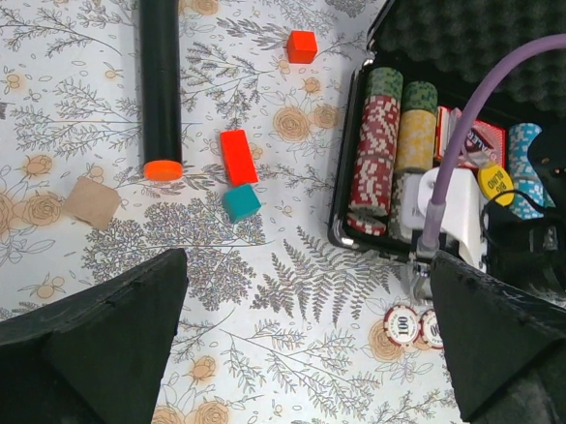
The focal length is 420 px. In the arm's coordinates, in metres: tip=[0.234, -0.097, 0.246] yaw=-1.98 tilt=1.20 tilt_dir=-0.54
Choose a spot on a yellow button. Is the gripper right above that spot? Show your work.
Yellow button: at (492, 177)
Spot straight below the gripper: (222, 305)
Offset right in the image ~ 0.278 m
Offset up in the image ~ 0.140 m
Image right, in the arm's axes = (cos(yaw), sin(yaw)) = (cos(-1.98), sin(-1.98)) = (-0.398, -0.917)
Image up, in the arm's axes = (-sin(yaw), cos(yaw)) = (0.917, -0.398)
Move = offset right * image right + offset up * image up = 0.278 * (-0.398, -0.917) + 0.140 * (0.917, -0.398) = (0.018, -0.311) m
New position = tip + move = (0.234, -0.097) + (0.018, -0.311) = (0.252, -0.408) m
Length of the move = sqrt(0.018**2 + (-0.311)**2) = 0.312 m
Lined up (within 0.02 m)? 0.312 >= 0.02, so no
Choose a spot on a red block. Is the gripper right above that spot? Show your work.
Red block: at (236, 153)
Spot straight below the gripper: (222, 305)
Offset right in the image ~ 0.002 m
Offset up in the image ~ 0.137 m
Image right, in the arm's axes = (cos(yaw), sin(yaw)) = (cos(-1.98), sin(-1.98)) = (-0.398, -0.917)
Image up, in the arm's axes = (-sin(yaw), cos(yaw)) = (0.917, -0.398)
Move = offset right * image right + offset up * image up = 0.002 * (-0.398, -0.917) + 0.137 * (0.917, -0.398) = (0.125, -0.056) m
New position = tip + move = (0.234, -0.097) + (0.125, -0.056) = (0.359, -0.153) m
Length of the move = sqrt(0.125**2 + (-0.056)**2) = 0.137 m
Lined up (within 0.02 m)? 0.137 >= 0.02, so no
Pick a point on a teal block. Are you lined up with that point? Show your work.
Teal block: at (239, 201)
Spot straight below the gripper: (222, 305)
Offset right in the image ~ 0.006 m
Offset up in the image ~ 0.087 m
Image right, in the arm's axes = (cos(yaw), sin(yaw)) = (cos(-1.98), sin(-1.98)) = (-0.398, -0.917)
Image up, in the arm's axes = (-sin(yaw), cos(yaw)) = (0.917, -0.398)
Move = offset right * image right + offset up * image up = 0.006 * (-0.398, -0.917) + 0.087 * (0.917, -0.398) = (0.077, -0.040) m
New position = tip + move = (0.234, -0.097) + (0.077, -0.040) = (0.311, -0.137) m
Length of the move = sqrt(0.077**2 + (-0.040)**2) = 0.087 m
Lined up (within 0.02 m)? 0.087 >= 0.02, so no
